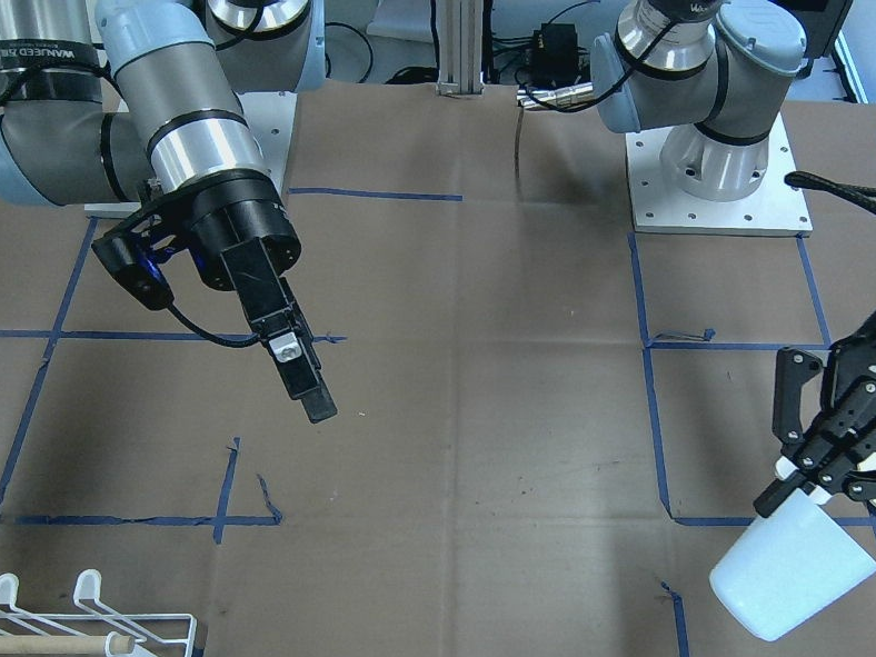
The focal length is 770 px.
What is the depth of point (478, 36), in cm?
110.8
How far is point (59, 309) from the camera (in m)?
0.967
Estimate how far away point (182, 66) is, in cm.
55.5
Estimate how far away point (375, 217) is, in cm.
106.9
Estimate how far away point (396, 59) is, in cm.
227.4
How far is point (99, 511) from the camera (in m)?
0.837
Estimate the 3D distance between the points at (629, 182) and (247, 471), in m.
0.654
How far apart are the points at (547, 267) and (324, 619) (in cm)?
52.8
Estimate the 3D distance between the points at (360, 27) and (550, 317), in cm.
174.3
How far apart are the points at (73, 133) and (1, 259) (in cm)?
46.6
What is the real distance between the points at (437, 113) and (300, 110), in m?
0.204
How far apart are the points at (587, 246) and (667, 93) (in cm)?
21.8
